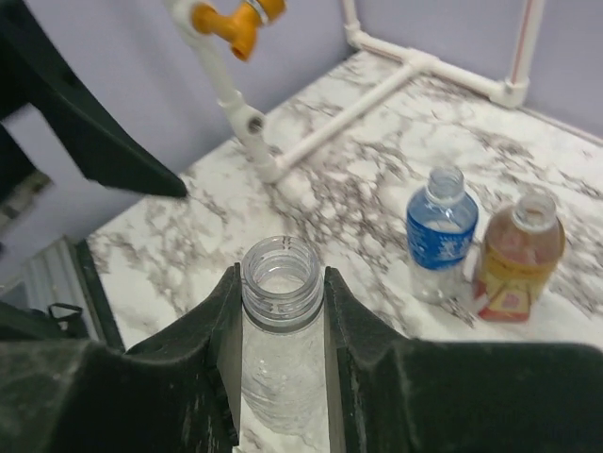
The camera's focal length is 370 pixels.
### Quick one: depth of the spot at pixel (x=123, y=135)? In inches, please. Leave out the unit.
7.7

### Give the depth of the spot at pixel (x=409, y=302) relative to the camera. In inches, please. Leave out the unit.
18.2

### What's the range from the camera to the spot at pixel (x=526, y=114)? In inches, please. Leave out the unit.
23.0

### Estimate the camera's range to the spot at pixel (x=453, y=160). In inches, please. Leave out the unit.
22.4

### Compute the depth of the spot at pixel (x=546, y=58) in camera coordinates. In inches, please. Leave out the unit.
20.4

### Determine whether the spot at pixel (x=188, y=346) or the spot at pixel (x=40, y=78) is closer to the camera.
spot at pixel (x=188, y=346)

